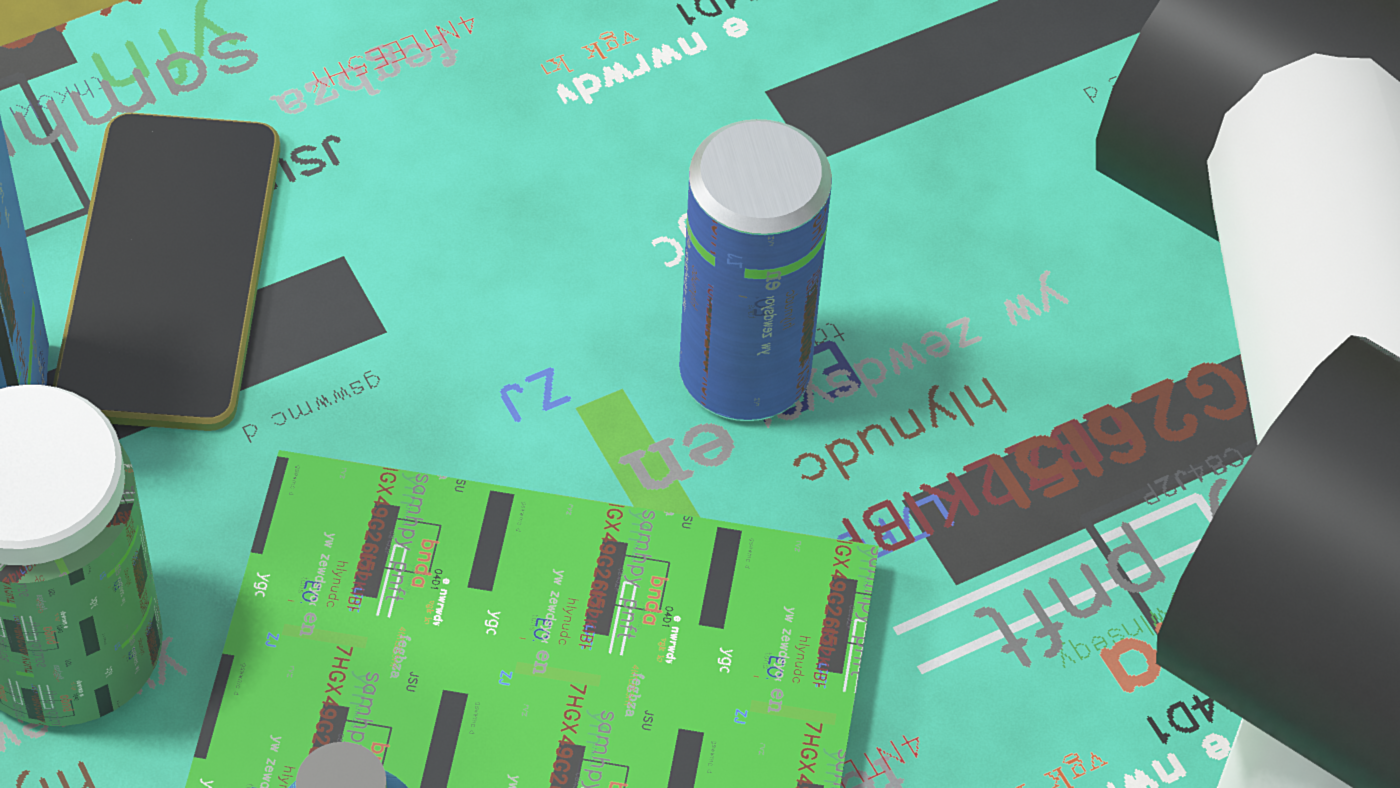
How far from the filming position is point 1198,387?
141.6cm

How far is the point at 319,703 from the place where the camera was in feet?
4.277

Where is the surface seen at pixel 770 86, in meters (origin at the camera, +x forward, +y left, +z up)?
(1.494, -0.030, 0.131)

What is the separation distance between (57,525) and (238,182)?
0.272m

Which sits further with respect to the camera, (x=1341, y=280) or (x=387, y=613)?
(x=387, y=613)

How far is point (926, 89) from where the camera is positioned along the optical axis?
1496mm

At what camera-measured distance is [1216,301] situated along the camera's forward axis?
4.725 ft

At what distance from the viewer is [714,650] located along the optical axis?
1322mm

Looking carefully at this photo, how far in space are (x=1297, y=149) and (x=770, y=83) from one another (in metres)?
0.448

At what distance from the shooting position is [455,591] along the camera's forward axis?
1.332 metres

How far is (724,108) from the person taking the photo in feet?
4.878

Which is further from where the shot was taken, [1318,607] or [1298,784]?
[1298,784]

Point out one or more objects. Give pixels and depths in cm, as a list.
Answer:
- can (753,268): 130.9 cm

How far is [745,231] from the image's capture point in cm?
129.0

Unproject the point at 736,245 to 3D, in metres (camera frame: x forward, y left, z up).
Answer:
(1.299, -0.013, 0.055)

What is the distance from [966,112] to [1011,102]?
20 mm

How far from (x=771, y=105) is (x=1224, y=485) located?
0.842 ft

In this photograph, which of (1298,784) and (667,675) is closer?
(1298,784)
